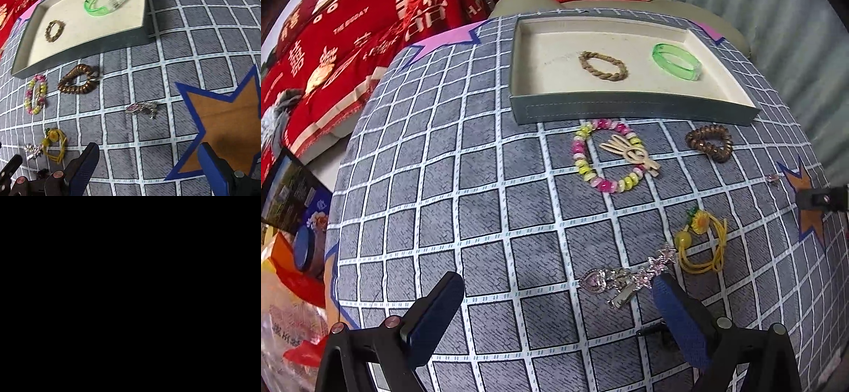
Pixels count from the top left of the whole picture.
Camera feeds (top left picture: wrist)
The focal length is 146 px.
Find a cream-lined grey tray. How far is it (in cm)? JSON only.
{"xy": [85, 48], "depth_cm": 16.6}
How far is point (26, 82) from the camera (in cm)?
22.2
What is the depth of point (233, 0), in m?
0.156
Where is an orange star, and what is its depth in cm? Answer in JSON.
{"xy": [230, 124], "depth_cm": 13.7}
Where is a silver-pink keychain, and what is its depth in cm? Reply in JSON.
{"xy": [33, 150], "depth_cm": 19.2}
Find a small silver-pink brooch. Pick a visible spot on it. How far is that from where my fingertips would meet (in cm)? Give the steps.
Where the fingertips would meet: at (149, 146), depth ≈ 12.9 cm
Small silver-pink brooch: at (142, 107), depth ≈ 16.0 cm
Ahead = object depth - fingertip depth = 16.0 - 12.9 = 3.1 cm
Right of the fingertips ≈ -0.8 cm
Down from the fingertips ≈ -3.5 cm
Straight-line distance = sqrt(ahead^2 + right^2 + down^2) = sqrt(3.1^2 + (-0.8)^2 + (-3.5)^2) = 4.7 cm
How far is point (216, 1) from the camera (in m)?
0.161
